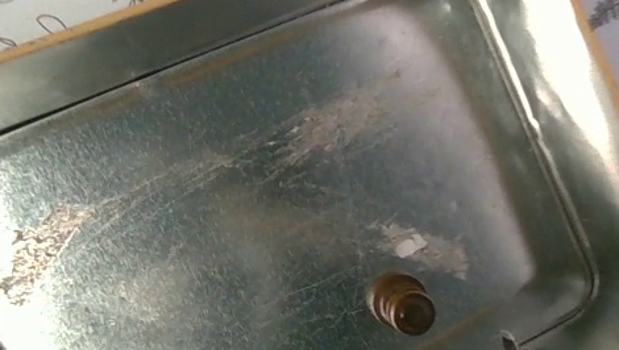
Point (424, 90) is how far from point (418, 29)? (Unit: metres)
0.018 m

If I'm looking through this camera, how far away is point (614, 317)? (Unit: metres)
0.158 m

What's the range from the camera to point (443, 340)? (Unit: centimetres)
16.3 cm

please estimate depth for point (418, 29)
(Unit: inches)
6.6 in

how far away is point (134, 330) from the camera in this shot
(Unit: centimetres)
16.1 cm

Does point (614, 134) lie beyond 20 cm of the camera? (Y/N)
N

